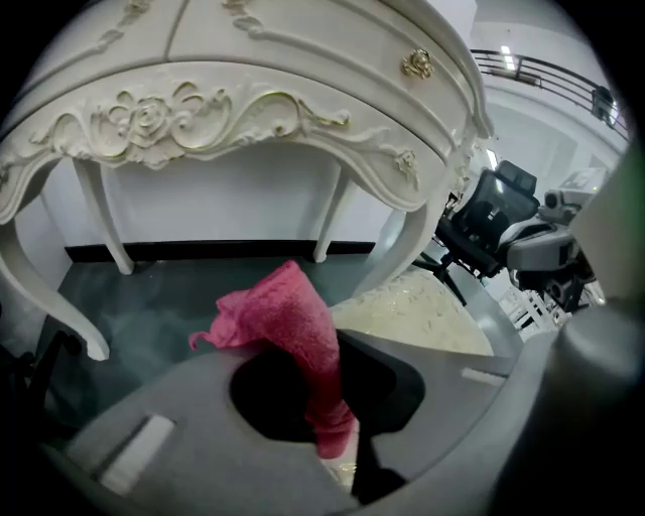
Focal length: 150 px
viewer distance to pixel column 436, row 149: 15.3 cm
viewer distance to pixel column 206, row 131: 8.2 cm
viewer distance to pixel column 231, row 146: 10.2 cm
viewer distance to pixel column 421, row 164: 16.3 cm
viewer distance to pixel column 244, row 218: 58.3 cm
viewer distance to pixel column 280, row 189: 56.3 cm
distance from pixel column 436, row 149 to pixel column 421, row 164: 3.5 cm
pixel column 308, row 236 depth: 77.8 cm
